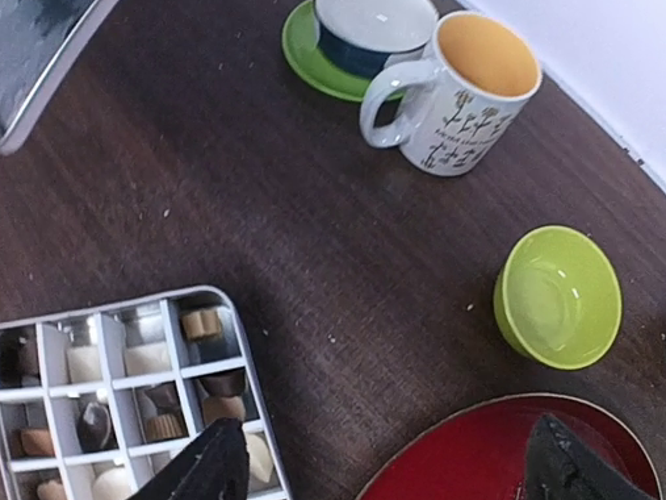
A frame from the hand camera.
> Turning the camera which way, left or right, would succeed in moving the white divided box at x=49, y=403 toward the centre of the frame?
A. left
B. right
A.
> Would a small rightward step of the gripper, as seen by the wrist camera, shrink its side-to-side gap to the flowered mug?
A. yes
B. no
A.
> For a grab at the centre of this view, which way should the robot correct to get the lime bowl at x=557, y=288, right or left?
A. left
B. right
B.
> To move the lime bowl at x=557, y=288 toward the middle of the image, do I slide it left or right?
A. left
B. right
A.
